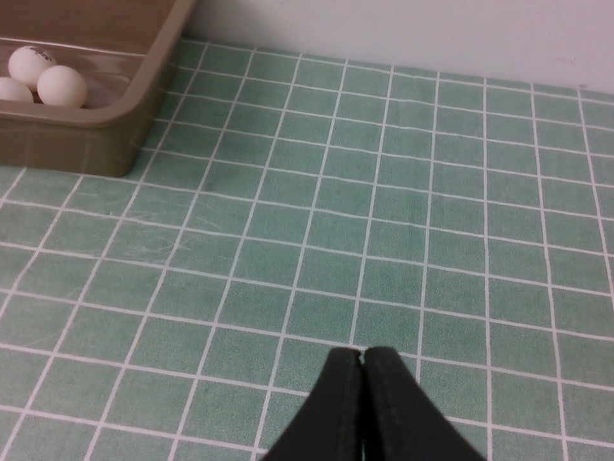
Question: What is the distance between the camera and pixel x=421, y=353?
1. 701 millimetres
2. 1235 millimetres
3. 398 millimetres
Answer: 3

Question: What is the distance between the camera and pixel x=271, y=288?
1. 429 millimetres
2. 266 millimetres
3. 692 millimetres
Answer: 1

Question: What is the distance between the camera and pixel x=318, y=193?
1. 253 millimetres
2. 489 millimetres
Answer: 2

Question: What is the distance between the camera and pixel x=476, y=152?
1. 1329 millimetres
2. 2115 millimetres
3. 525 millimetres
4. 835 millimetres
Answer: 3

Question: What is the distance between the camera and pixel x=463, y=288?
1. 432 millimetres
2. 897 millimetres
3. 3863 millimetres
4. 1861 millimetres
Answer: 1

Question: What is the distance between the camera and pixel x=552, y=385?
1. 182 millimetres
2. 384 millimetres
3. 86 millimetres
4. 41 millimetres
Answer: 2

